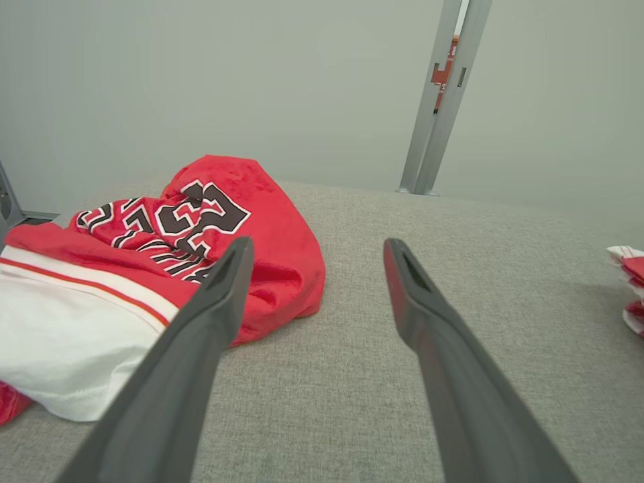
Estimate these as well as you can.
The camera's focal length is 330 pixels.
Query: which one is more distant point (49, 50) or the point seen at (280, 255)
Result: point (49, 50)
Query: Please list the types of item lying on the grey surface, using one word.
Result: Fabric
Query: the depth at point (119, 172), in millimetres?
Result: roughly 753 millimeters
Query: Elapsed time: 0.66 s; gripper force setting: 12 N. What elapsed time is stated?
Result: 0.66 s
Query: What is the distance between the camera and point (620, 115), in millimetres?
Result: roughly 652 millimeters
Query: How much distance lies between the point seen at (280, 255) and point (49, 50), point to point, in millimetres?
Result: roughly 746 millimeters
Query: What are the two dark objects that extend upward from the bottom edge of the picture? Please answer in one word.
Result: Fingers
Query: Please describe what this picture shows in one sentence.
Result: Two gripper fingers extend over a grey textured surface on which a crumpled red and white fabric item with dark, white-outlined lettering lies to the left, with another red and white item partly visible at the right edge and pale panels behind.
